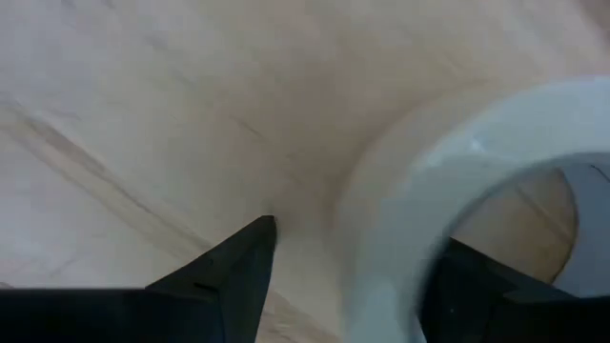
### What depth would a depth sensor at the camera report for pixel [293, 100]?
100 mm

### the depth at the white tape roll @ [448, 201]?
77 mm

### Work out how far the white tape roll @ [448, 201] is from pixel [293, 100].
55 mm

